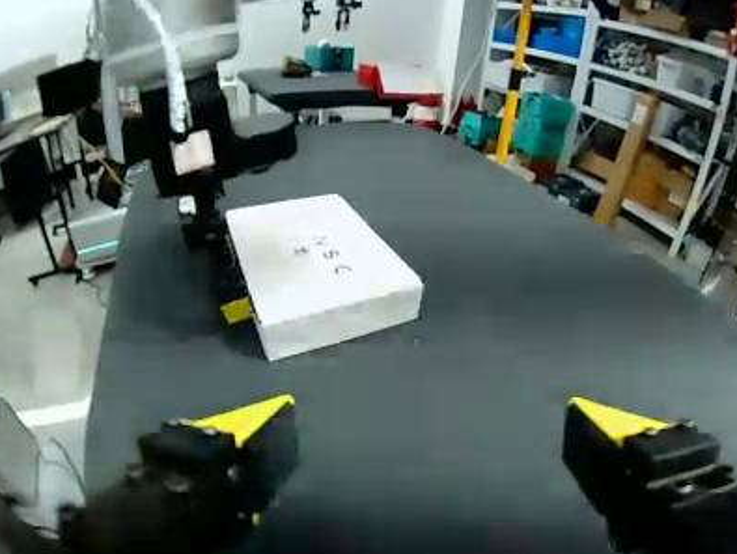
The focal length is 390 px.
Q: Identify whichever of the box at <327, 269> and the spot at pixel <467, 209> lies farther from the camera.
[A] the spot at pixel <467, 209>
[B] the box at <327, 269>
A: [A]
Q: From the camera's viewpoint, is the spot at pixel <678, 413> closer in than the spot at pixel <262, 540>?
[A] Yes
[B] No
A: [B]
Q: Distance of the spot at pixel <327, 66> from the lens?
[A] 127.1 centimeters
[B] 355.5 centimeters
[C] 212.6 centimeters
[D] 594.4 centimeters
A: [C]
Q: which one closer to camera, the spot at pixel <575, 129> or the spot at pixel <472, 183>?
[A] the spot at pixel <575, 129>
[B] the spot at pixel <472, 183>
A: [B]
